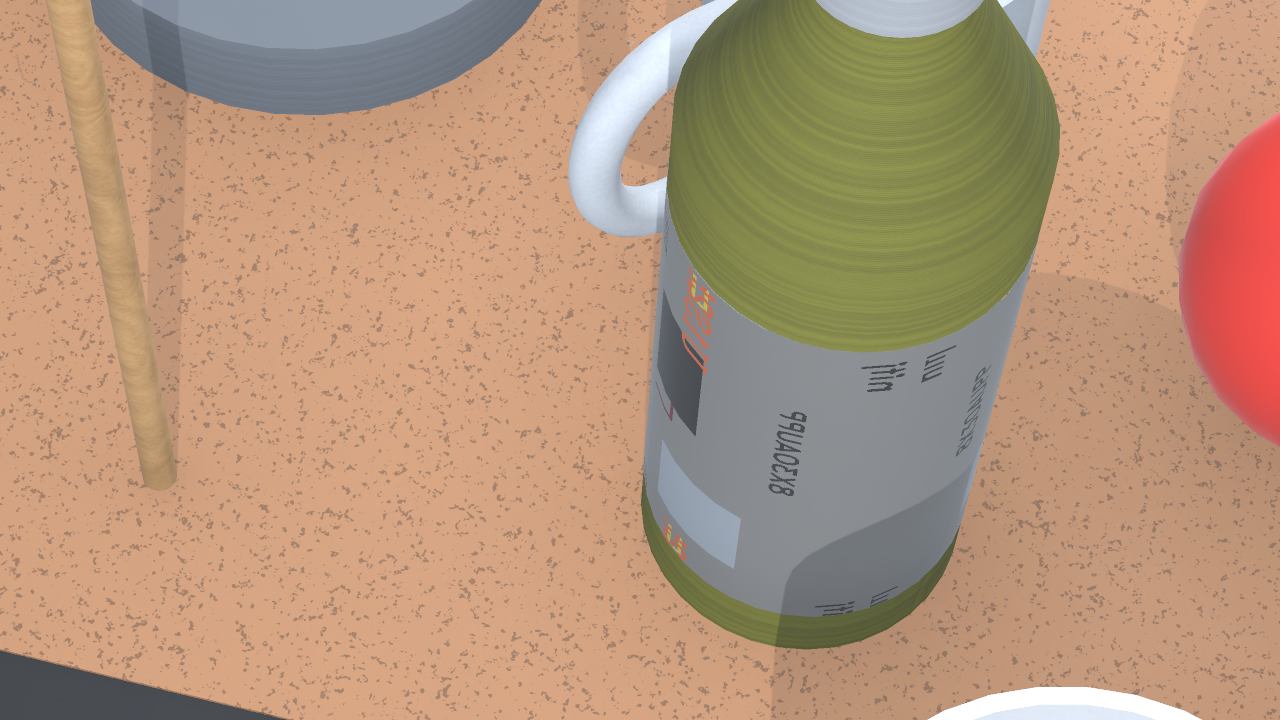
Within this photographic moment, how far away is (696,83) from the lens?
0.53 meters

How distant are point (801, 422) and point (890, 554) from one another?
0.188 feet

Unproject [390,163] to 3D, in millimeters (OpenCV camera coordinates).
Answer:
(-51, -40, 687)

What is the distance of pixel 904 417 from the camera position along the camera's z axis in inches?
21.98

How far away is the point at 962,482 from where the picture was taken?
60.5 centimetres

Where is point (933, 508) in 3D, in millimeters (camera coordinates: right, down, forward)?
(53, 27, 600)

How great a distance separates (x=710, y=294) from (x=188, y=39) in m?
0.18

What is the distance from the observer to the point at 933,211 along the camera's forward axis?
51.2 cm

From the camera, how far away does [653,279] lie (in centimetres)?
67.6

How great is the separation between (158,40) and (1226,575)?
240mm

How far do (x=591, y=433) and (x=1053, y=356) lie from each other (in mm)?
95

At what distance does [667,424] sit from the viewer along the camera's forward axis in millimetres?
596

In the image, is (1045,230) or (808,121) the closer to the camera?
(808,121)

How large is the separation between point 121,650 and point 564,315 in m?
0.11

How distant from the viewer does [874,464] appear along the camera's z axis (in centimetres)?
57.1

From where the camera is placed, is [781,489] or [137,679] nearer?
[781,489]

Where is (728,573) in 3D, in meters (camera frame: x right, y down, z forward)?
(0.016, 0.039, 0.617)

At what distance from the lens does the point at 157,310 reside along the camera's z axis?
66.8cm

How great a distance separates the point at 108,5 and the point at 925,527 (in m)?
0.21

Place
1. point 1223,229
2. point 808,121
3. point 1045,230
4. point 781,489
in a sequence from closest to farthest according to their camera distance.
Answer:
point 808,121
point 781,489
point 1223,229
point 1045,230

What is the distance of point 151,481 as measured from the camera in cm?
64.5

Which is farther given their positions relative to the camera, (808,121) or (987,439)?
(987,439)

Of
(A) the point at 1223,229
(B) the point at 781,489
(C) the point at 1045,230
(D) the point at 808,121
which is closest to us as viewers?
(D) the point at 808,121
